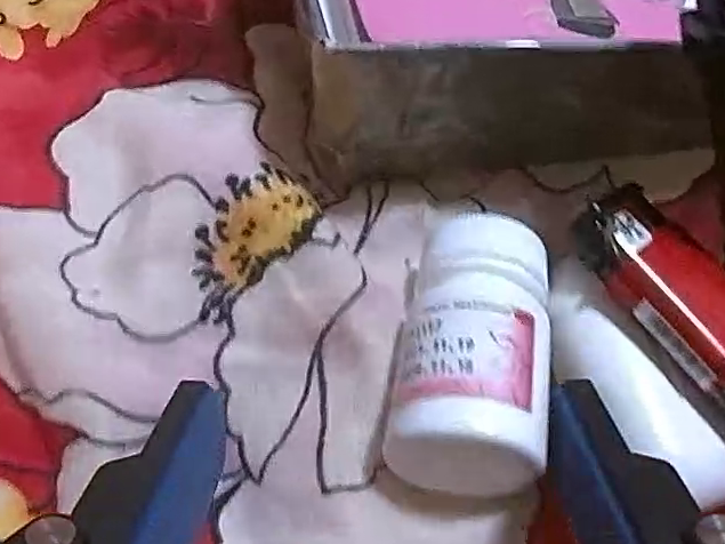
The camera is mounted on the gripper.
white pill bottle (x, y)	<469, 364>
